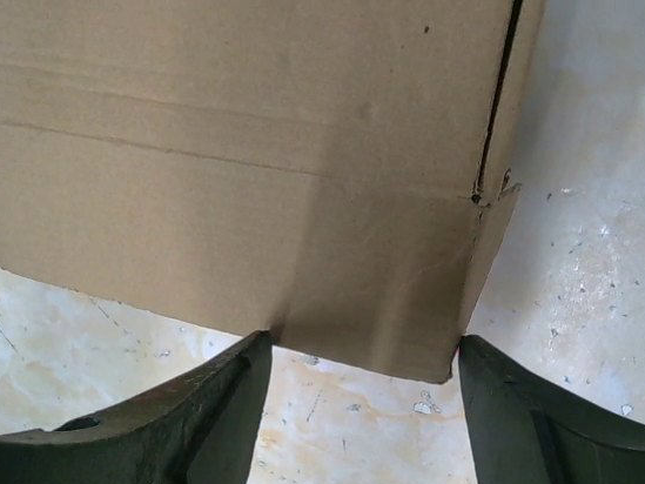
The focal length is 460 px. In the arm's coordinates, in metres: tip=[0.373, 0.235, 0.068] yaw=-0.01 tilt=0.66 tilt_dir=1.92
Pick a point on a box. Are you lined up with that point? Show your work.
Box: pixel (283, 167)
Going straight down, the gripper lands at: (359, 348)
Offset right in the picture ≈ -0.017 m
Offset up in the picture ≈ 0.057 m
Picture right, in the arm's axes = (cos(yaw), sin(yaw)) = (cos(-0.01), sin(-0.01)) = (1.000, -0.010)
Picture up, in the arm's axes = (-sin(yaw), cos(yaw)) = (0.010, 1.000)
Move = offset right × picture right + offset up × picture up = -0.017 × (1.000, -0.010) + 0.057 × (0.010, 1.000) = (-0.016, 0.057) m
Target = tip + move = (0.373, 0.235) + (-0.016, 0.057) = (0.357, 0.292) m
Distance to move = √((-0.016)² + 0.057²) = 0.059 m
Lined up (within 0.02 m)? 0.059 ≥ 0.02, so no
